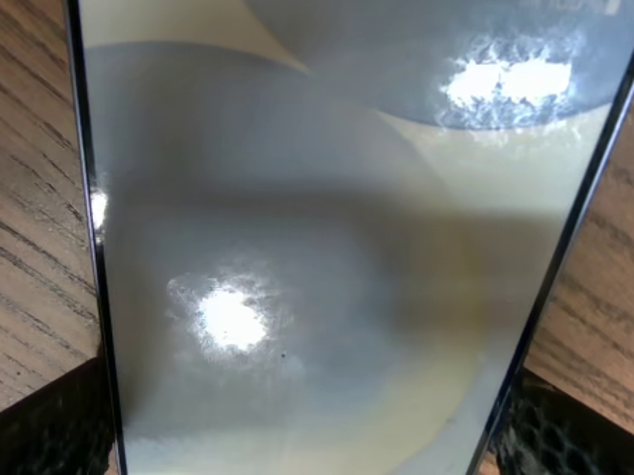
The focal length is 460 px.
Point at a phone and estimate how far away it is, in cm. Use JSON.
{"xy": [347, 122], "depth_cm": 6.9}
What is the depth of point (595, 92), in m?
0.068
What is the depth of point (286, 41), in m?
0.065
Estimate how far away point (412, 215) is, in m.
0.075
